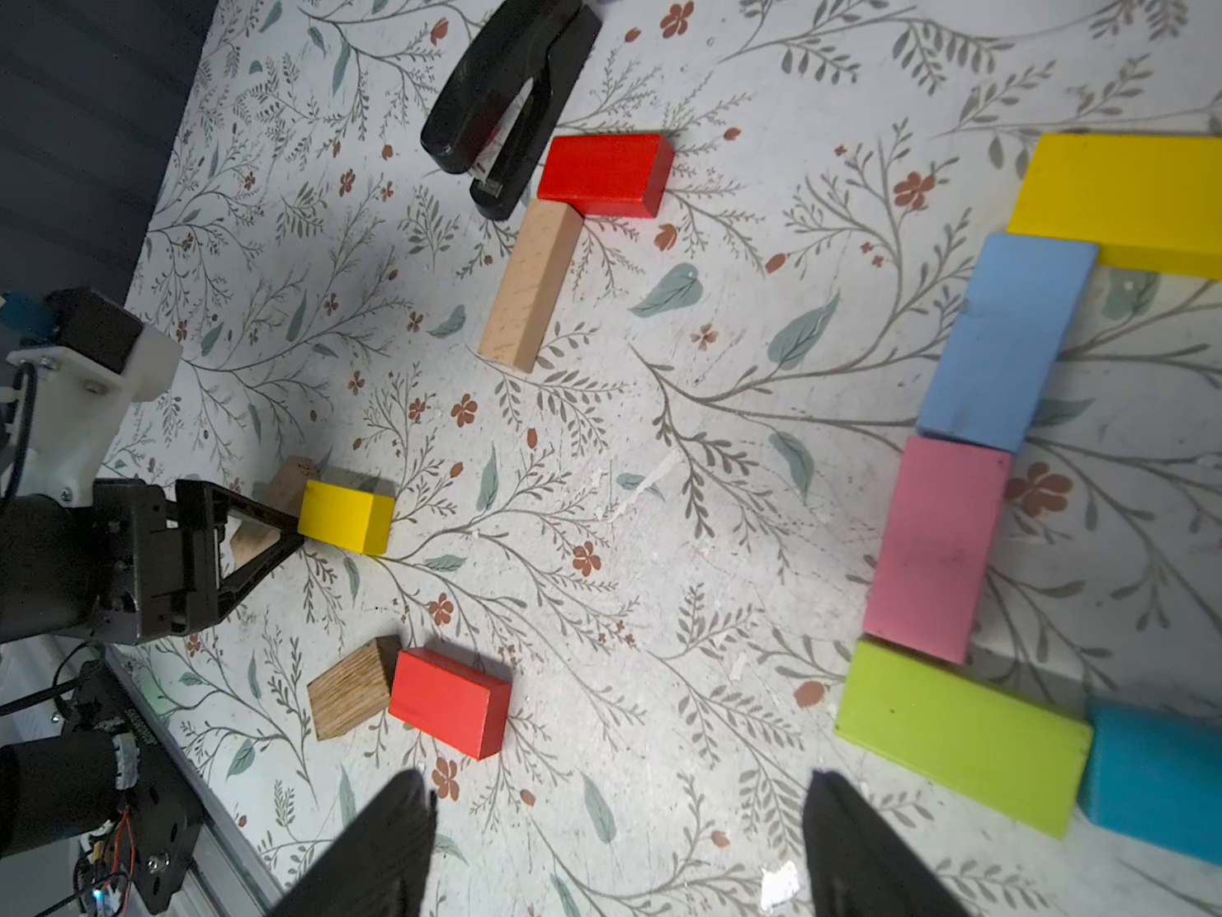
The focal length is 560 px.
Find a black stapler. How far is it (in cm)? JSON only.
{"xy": [533, 43], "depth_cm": 25.9}
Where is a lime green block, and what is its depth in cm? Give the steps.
Location: (968, 734)
Opposite edges: (943, 785), (982, 684)
Size in pixels = sqrt((982 - 943)^2 + (785 - 684)^2) = 108 px
Physical size ≈ 3.0 cm
Distance = focal length * physical size / size in pixels = 560 * 3.0 / 108 = 15.6 cm
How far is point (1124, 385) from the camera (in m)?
0.17
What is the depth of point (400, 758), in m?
0.28
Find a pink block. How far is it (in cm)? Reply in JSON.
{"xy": [945, 507], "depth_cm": 16.9}
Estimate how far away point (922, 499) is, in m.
0.17
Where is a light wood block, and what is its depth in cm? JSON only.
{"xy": [549, 232], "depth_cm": 26.0}
